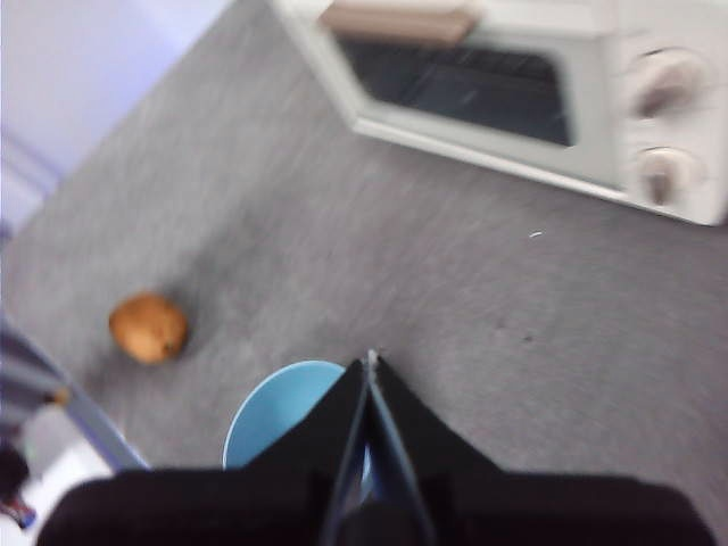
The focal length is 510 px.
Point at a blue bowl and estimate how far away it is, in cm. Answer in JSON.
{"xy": [279, 411], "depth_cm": 40.5}
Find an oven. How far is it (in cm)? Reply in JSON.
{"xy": [535, 92], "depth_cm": 35.8}
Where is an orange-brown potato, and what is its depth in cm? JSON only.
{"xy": [149, 325], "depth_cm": 49.0}
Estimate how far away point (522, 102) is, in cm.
37.6
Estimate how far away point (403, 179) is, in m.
0.530
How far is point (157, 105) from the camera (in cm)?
82.3
